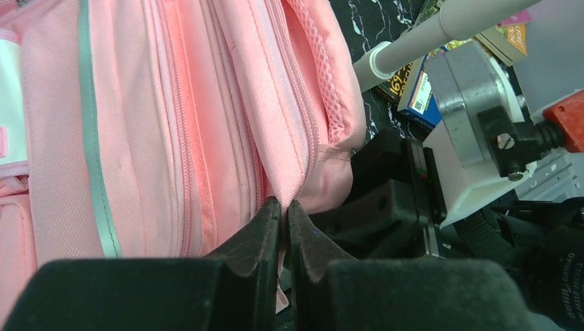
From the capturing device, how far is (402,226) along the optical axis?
14.3cm

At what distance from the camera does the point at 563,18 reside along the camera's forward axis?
0.59 metres

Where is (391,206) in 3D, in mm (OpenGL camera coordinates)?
(46, -19, -143)

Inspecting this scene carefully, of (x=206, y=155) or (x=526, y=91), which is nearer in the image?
(x=206, y=155)

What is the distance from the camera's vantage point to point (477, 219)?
17.6 cm

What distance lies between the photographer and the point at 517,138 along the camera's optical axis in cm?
11.4

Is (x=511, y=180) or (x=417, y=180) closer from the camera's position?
(x=511, y=180)

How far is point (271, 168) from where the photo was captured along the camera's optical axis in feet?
0.45

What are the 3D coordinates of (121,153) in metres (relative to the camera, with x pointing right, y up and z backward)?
(-0.091, 0.007, -0.162)

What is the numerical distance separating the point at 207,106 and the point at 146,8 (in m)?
0.06

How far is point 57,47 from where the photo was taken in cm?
18.9

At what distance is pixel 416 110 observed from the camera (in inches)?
19.61

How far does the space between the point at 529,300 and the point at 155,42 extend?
0.24 metres

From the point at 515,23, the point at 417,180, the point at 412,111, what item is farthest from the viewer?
the point at 515,23

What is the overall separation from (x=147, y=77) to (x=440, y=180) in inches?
6.43

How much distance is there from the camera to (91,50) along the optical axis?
0.17 m

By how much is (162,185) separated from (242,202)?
4.2cm

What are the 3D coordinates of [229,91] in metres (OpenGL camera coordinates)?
(-0.034, 0.039, -0.164)

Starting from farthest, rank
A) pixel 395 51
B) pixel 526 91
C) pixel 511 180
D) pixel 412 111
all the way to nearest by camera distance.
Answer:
pixel 526 91 → pixel 412 111 → pixel 395 51 → pixel 511 180

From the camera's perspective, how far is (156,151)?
0.517 feet

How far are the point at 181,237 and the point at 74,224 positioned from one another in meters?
0.07

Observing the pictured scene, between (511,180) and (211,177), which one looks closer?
(511,180)

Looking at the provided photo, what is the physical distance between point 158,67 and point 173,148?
1.78 inches
